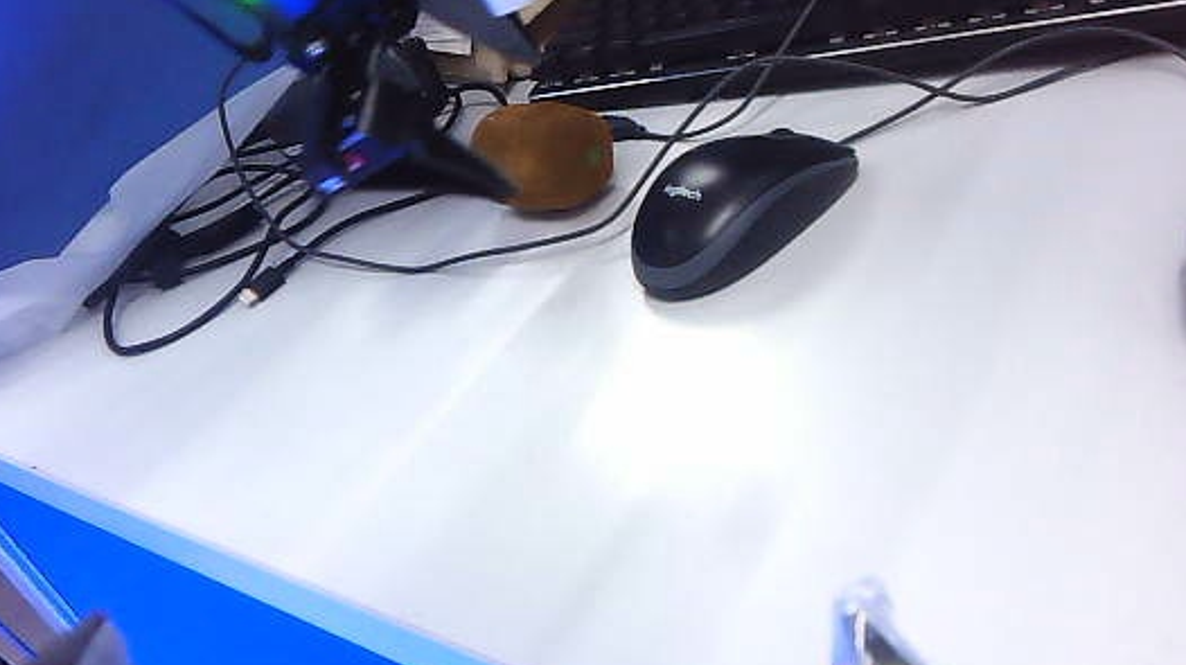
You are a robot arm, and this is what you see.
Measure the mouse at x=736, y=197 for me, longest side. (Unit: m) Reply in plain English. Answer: Maybe 0.097 meters.
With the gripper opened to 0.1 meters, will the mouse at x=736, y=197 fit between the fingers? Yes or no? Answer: Yes
